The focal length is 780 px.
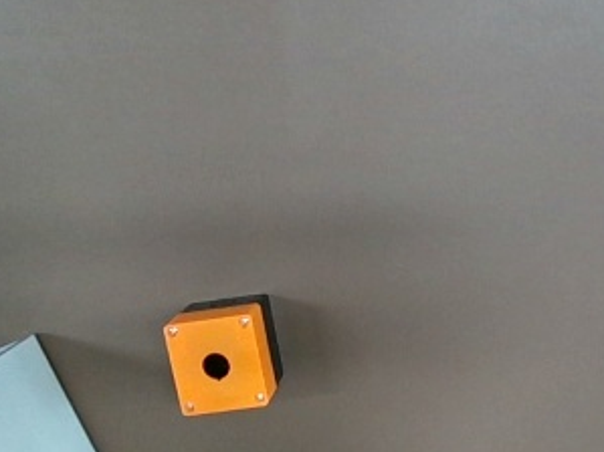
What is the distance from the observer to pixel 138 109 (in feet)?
2.21

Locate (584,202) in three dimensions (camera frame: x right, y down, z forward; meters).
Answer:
(0.232, -0.019, 0.617)

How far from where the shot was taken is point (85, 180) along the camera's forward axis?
0.69 m

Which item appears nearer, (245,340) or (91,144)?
(245,340)

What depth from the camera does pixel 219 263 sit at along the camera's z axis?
2.250 feet

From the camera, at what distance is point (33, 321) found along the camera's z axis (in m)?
0.73

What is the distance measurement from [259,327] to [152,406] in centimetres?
14.9

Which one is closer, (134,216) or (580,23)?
(580,23)

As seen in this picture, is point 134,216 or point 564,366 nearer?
point 564,366

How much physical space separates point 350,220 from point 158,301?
0.18 m

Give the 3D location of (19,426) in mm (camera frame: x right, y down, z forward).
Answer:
(-218, 158, 652)

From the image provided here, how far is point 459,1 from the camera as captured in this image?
60.6 centimetres

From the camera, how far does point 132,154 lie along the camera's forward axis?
2.236 feet

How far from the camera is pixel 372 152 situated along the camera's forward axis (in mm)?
643

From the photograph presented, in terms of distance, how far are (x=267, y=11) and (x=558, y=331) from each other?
1.174ft

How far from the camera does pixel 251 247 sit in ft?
2.22

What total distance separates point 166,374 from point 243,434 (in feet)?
0.28

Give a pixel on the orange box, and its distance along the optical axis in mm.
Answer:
(225, 360), 646 mm
